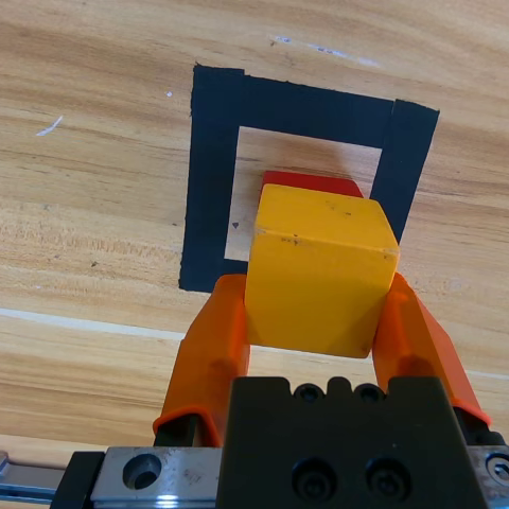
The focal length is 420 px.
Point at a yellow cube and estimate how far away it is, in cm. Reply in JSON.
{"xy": [326, 253], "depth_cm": 11.4}
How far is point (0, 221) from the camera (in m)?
0.191
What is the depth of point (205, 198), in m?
0.188
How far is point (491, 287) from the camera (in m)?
0.211
